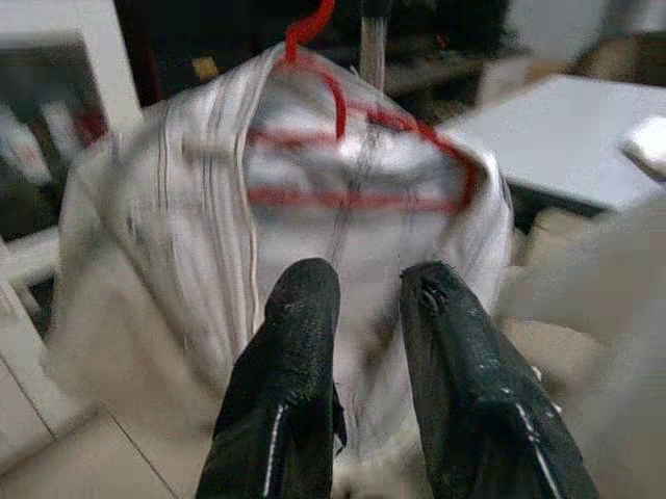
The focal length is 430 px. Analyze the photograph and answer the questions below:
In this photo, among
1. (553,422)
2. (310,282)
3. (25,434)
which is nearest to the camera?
(553,422)

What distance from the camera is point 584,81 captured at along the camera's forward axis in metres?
0.893

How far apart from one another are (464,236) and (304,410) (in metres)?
0.192

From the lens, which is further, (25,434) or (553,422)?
(25,434)

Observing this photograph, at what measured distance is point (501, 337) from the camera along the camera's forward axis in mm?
66

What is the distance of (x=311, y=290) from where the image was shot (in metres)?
0.079

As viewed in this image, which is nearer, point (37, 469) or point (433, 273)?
point (433, 273)

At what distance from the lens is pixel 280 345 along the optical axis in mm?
66

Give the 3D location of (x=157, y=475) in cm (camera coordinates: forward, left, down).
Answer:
(86.9, 36.6, 46.0)

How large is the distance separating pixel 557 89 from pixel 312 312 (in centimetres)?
99.0

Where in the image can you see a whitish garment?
(261, 207)

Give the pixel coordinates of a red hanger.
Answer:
[339,98]

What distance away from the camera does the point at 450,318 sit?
0.228ft

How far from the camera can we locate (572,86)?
2.889 ft

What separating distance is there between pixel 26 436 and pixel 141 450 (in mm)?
228

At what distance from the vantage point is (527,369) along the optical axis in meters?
0.061

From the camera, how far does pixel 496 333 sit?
0.067 m

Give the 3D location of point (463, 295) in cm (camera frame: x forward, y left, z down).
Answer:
(7.5, -2.3, 0.7)
